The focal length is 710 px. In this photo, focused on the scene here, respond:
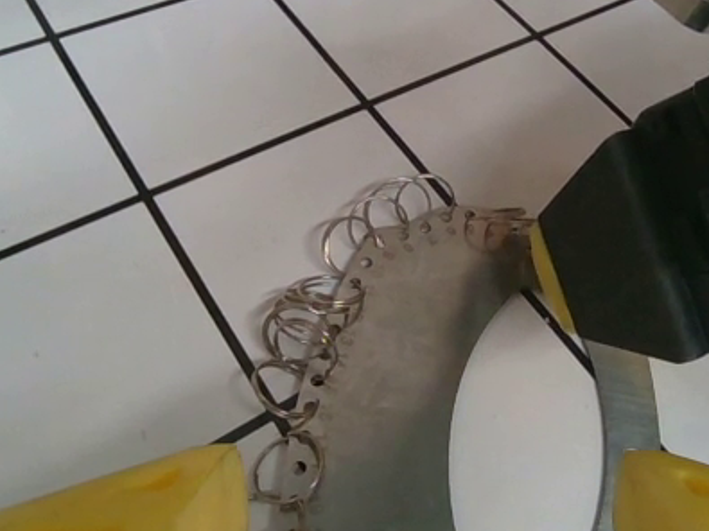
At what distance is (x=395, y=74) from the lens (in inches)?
12.53

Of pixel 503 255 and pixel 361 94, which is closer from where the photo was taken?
pixel 503 255

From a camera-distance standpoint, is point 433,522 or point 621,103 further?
point 621,103

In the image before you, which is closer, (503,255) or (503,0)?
(503,255)

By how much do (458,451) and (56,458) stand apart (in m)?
0.122

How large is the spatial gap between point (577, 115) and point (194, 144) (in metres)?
0.167

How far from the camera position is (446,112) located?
30.7 centimetres

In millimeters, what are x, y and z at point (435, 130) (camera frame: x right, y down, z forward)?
(35, -58, 301)

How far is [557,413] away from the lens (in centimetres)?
23.6

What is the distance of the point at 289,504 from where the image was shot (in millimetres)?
217

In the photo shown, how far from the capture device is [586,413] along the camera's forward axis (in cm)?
23.6

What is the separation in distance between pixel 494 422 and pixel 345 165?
0.387ft

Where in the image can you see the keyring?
(289, 470)

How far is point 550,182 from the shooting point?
289 mm

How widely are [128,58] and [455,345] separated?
0.623ft

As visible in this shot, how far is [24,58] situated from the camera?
310 millimetres

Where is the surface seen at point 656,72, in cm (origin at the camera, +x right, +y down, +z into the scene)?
(14.7, -9.4, 33.0)

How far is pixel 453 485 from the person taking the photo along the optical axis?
0.222 meters
